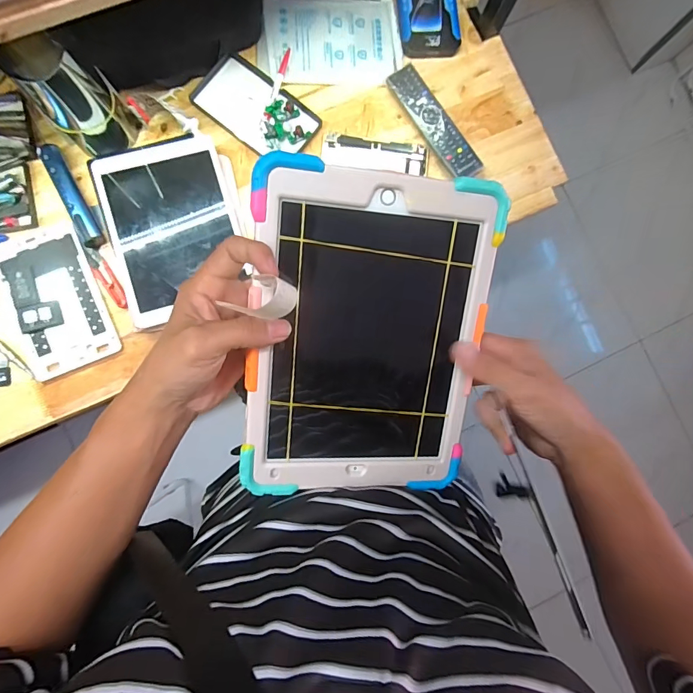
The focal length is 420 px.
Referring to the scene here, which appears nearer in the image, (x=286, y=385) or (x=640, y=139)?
(x=286, y=385)

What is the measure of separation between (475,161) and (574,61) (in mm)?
1161

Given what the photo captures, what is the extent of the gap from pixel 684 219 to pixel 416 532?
1543mm

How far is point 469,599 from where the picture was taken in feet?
0.882

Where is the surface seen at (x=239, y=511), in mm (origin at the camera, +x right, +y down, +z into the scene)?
(-92, 142, 361)

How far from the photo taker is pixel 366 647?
208 millimetres

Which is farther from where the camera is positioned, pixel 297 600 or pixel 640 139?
pixel 640 139

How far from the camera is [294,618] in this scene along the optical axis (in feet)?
0.730

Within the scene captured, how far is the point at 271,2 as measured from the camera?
25.15 inches

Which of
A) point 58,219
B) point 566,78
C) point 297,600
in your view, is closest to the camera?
point 297,600

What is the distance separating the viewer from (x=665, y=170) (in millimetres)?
1336

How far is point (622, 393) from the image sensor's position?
1372 millimetres

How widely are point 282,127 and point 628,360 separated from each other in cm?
128.9

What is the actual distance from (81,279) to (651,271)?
156.2 cm

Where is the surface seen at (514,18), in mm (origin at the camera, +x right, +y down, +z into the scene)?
(577, -1124, 1440)

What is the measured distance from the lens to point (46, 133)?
23.92 inches

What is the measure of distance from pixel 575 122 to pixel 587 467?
1566mm

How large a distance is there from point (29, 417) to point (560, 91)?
1778 mm

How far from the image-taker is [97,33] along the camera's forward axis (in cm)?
57.6

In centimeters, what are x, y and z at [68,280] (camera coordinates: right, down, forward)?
(-39.6, -9.3, 60.0)

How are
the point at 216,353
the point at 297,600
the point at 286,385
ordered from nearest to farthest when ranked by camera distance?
the point at 297,600
the point at 216,353
the point at 286,385

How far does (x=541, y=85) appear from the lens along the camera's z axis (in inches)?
58.93

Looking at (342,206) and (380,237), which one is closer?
(342,206)
